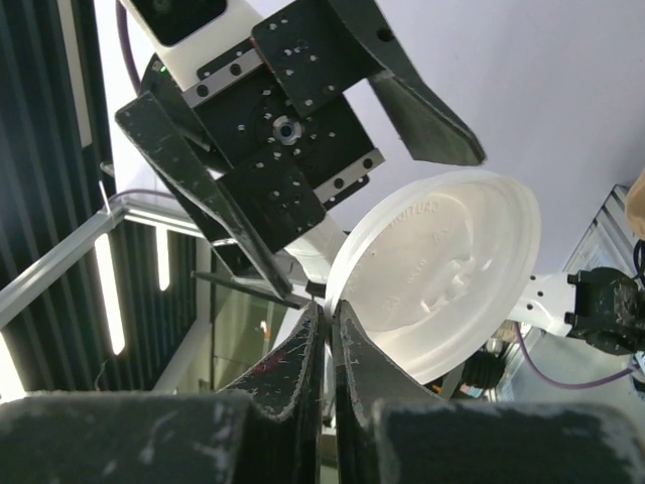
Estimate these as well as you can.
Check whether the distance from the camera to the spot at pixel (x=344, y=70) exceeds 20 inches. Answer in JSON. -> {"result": false}
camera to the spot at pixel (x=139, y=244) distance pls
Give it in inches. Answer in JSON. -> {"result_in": 134}
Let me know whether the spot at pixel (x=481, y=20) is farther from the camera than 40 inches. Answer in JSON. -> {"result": false}
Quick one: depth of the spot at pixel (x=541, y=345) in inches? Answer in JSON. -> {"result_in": 33}
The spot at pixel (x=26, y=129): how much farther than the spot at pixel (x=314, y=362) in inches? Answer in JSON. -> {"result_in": 87}
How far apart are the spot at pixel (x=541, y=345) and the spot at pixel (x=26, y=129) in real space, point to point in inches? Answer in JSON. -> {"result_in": 101}
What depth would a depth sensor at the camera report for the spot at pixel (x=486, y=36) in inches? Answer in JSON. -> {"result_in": 25}
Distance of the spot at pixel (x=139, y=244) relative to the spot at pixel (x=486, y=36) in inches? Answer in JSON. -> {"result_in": 127}
